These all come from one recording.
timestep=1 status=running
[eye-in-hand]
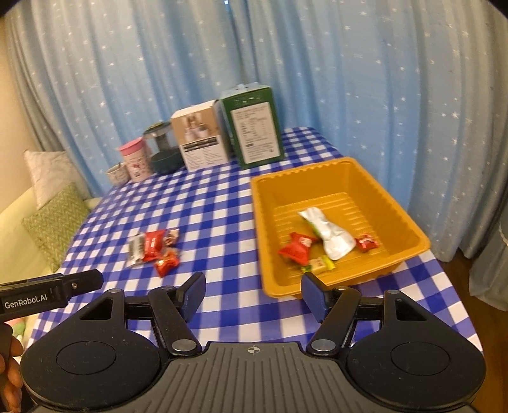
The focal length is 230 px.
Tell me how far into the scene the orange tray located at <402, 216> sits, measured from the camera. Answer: Approximately 28.8 centimetres
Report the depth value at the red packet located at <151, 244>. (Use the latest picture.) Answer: Approximately 43.3 centimetres
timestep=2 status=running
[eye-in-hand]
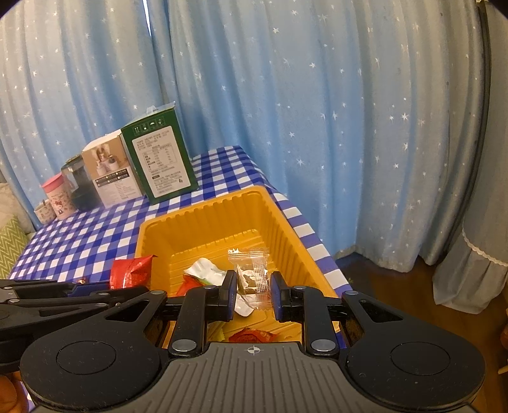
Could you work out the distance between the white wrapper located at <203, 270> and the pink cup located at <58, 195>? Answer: Approximately 64.9 centimetres
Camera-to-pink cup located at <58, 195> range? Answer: Approximately 58.5 centimetres
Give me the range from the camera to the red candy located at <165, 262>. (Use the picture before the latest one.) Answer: Approximately 40.1 centimetres
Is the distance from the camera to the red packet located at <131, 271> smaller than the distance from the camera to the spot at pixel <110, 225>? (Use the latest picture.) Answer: Yes
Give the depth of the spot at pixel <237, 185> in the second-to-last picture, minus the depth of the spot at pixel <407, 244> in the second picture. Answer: -40.3 centimetres
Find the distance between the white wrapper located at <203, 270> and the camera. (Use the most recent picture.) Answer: Approximately 31.4 centimetres
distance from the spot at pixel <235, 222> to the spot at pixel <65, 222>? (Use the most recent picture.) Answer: Approximately 60.7 centimetres
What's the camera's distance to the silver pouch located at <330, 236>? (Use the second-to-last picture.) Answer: Approximately 35.2 centimetres
